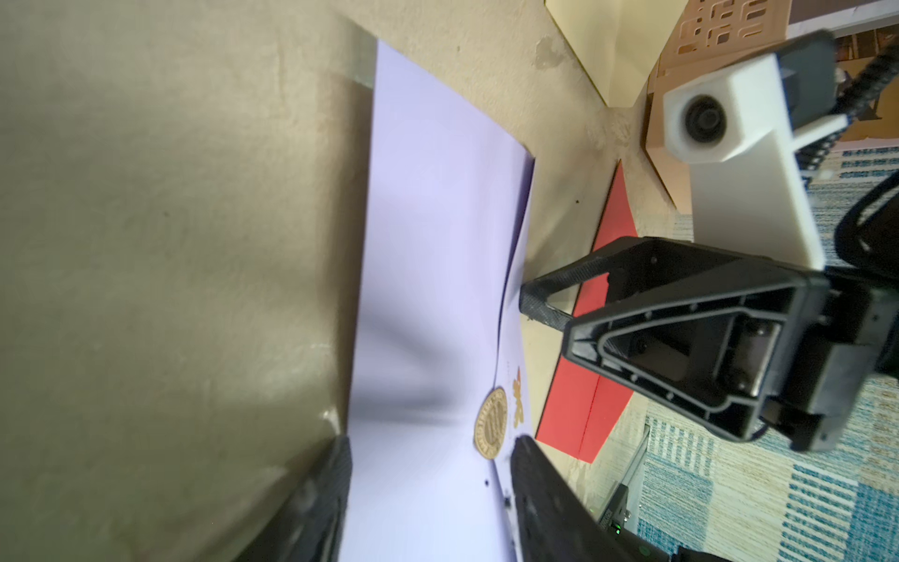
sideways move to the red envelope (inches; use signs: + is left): -3.8
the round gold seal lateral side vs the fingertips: right
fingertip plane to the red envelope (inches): 3.9
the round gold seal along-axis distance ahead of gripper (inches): 1.8
